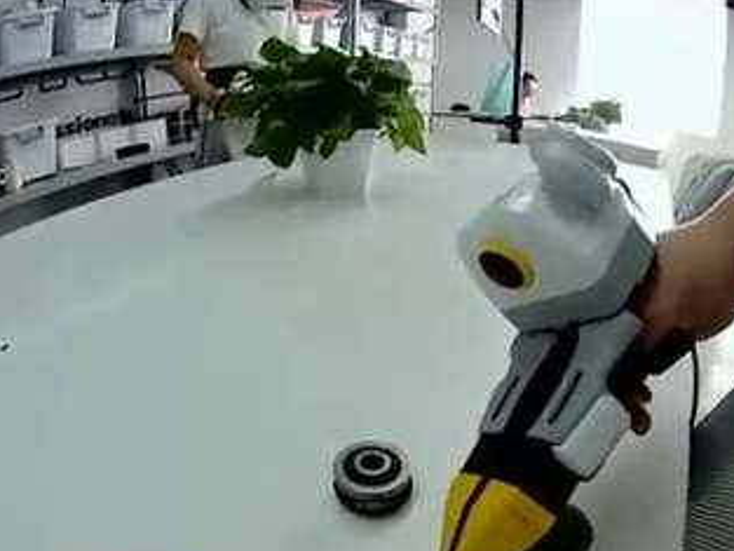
Tell me the distance from the viewpoint to the spot at pixel 12,186.
a) 0.23 metres
b) 0.92 metres
c) 1.85 metres
d) 0.46 metres
c
In terms of distance from the camera, does the spot at pixel 151,99 exceed the spot at pixel 624,535?
a) Yes
b) No
a
Which is at a greater distance from the camera, the spot at pixel 378,160 or the spot at pixel 191,132?
a) the spot at pixel 378,160
b) the spot at pixel 191,132
b
